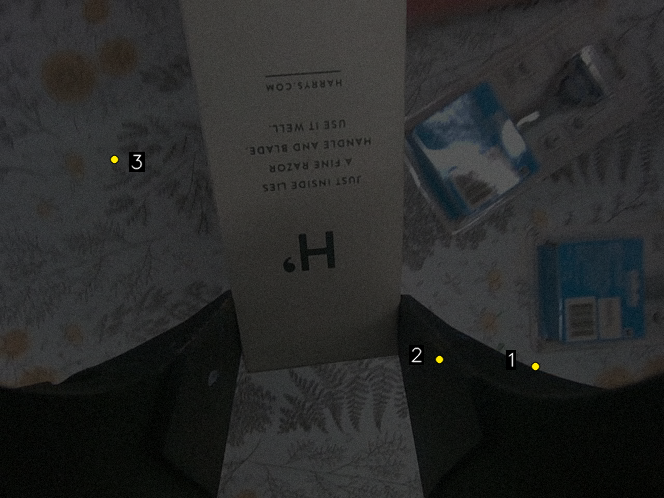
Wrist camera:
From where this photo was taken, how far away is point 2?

approximately 9.2 cm

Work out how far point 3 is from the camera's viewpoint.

approximately 31.2 cm

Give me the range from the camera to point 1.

approximately 33.6 cm

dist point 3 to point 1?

approximately 37.8 cm

